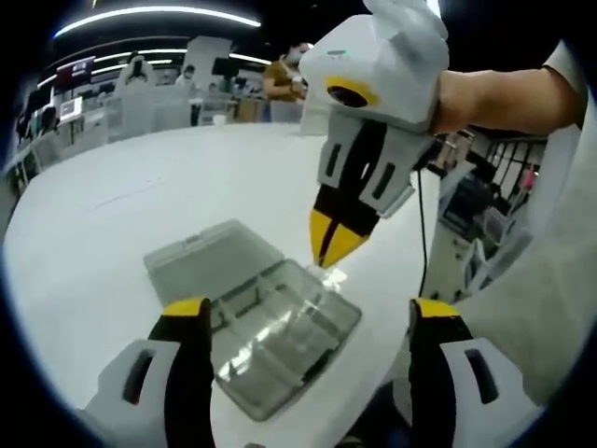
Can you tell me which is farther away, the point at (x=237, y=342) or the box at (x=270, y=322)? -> the box at (x=270, y=322)
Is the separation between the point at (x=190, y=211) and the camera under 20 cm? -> no
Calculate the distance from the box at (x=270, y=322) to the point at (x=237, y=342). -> roughly 4.9 cm
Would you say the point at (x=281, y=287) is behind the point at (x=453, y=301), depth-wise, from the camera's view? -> no
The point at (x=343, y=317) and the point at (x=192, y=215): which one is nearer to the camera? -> the point at (x=343, y=317)
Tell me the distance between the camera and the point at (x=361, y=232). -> roughly 13.7 cm
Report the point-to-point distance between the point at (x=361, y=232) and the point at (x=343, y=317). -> roughly 11.5 cm
